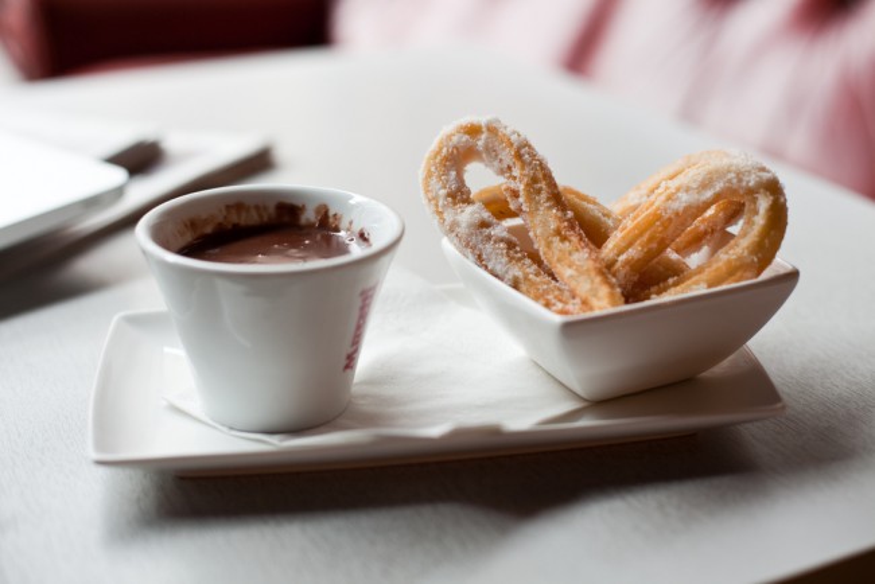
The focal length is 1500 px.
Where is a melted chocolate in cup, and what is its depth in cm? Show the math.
Position in the image: (275, 237)
Endpoints: (177, 252), (365, 234)
Size in pixels = sqrt((365 - 177)^2 + (252 - 234)^2) = 189 px
Actual size ≈ 6.5 cm
Depth = focal length * actual size / size in pixels = 1500 * 6.5 / 189 = 51.6 cm
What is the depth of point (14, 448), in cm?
49.0
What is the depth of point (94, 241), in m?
0.681
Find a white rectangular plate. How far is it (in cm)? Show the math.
Position in the image: (220, 452)
Endpoints: (90, 420), (774, 415)
Size in pixels = sqrt((774 - 90)^2 + (420 - 415)^2) = 684 px
Actual size ≈ 21.6 cm
Depth = focal length * actual size / size in pixels = 1500 * 21.6 / 684 = 47.4 cm
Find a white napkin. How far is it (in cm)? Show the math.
Position in the image: (419, 377)
Endpoints: (168, 389), (584, 401)
Size in pixels = sqrt((584 - 168)^2 + (401 - 389)^2) = 416 px
Actual size ≈ 14.1 cm
Depth = focal length * actual size / size in pixels = 1500 * 14.1 / 416 = 50.8 cm
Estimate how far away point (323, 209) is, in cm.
52.1
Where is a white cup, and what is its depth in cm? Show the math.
Position in the image: (268, 308)
Endpoints: (220, 190), (317, 424)
Size in pixels = sqrt((317 - 220)^2 + (424 - 190)^2) = 253 px
Actual size ≈ 8.0 cm
Depth = focal length * actual size / size in pixels = 1500 * 8.0 / 253 = 47.4 cm
